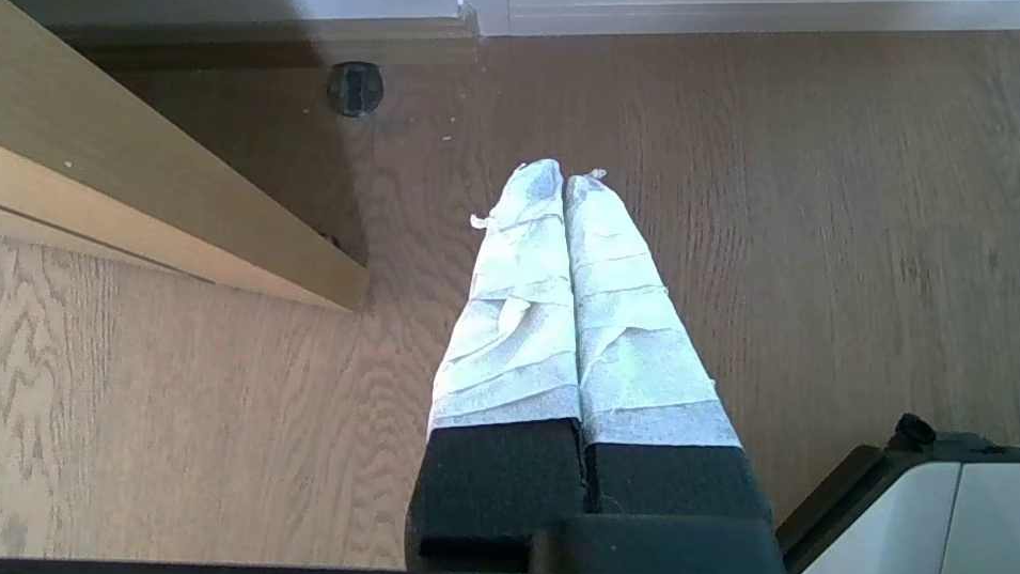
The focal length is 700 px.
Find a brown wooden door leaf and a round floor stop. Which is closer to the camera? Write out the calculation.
Brown wooden door leaf: pixel (20, 134), depth ≈ 23.3 cm
Round floor stop: pixel (354, 88), depth ≈ 76.1 cm
Comparison: 23.3 < 76.1
Closer to the camera: brown wooden door leaf
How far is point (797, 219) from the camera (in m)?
0.709
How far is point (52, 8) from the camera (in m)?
0.685
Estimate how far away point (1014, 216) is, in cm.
69.9
